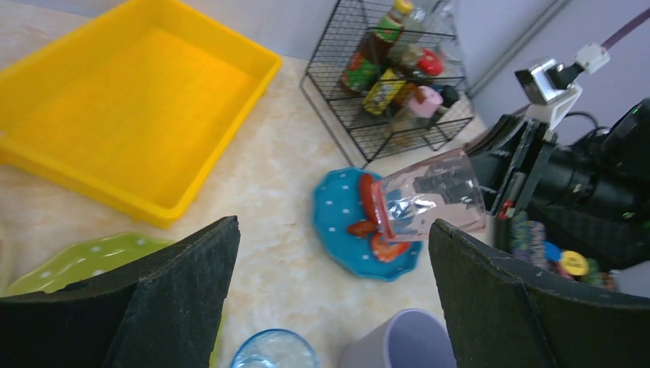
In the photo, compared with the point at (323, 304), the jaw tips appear higher.
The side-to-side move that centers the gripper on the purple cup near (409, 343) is 9 centimetres to the right.
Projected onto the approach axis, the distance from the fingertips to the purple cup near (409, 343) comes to 2 centimetres.
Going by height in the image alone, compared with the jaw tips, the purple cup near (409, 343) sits lower.
